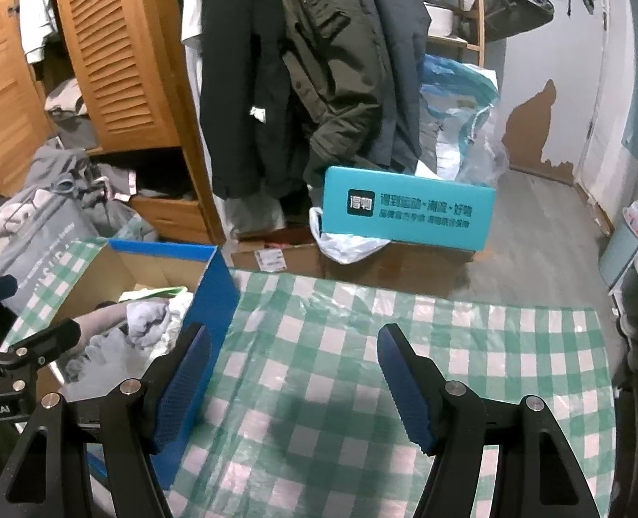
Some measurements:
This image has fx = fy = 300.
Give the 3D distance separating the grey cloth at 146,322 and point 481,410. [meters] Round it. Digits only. 0.35
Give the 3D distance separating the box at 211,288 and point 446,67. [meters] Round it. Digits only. 0.55
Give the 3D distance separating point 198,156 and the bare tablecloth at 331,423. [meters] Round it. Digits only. 0.80
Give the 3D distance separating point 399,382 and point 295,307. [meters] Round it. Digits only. 0.33
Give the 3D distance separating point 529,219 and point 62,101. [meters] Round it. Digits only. 2.03
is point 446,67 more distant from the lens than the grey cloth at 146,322 yes
